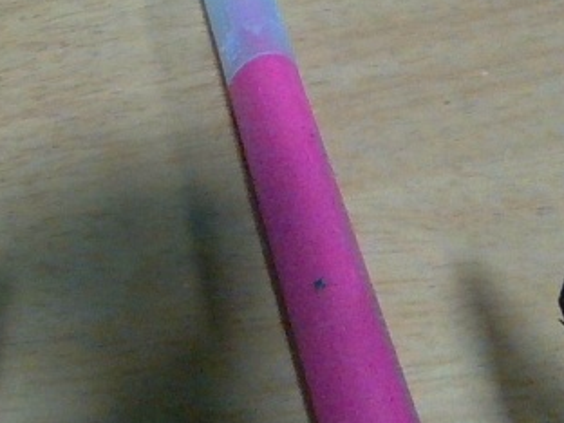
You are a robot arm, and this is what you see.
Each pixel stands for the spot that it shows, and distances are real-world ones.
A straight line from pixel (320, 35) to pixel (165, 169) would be 49 millimetres long.
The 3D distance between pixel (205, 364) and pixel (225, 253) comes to 21 millimetres.
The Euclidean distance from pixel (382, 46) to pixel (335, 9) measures 15 millimetres.
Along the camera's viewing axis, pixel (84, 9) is 162 millimetres out.
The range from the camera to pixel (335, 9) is 166 millimetres.
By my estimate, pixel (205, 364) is 126 millimetres from the camera.
